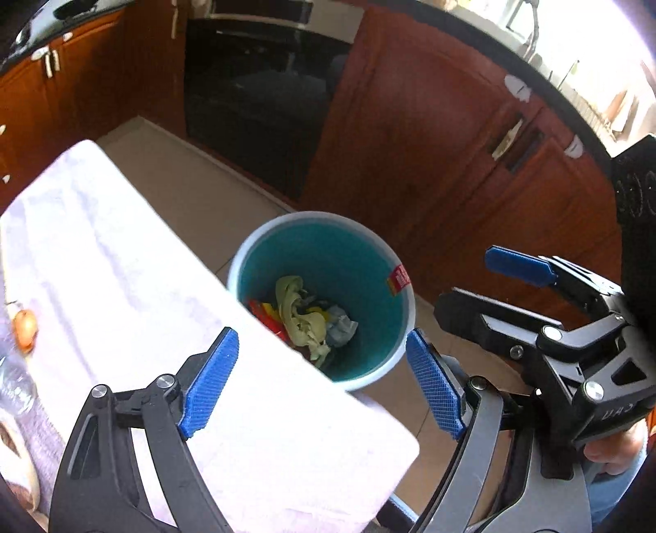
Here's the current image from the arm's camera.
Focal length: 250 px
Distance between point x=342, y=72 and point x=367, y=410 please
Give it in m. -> Best guess: 0.570 metres.
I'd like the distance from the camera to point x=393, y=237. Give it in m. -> It's roughly 0.674 metres from the lens.
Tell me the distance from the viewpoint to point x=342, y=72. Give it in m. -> Maybe 0.409 metres.
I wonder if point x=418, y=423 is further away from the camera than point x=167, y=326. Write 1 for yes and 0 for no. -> 1
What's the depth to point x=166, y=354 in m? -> Looks like 0.163 metres.
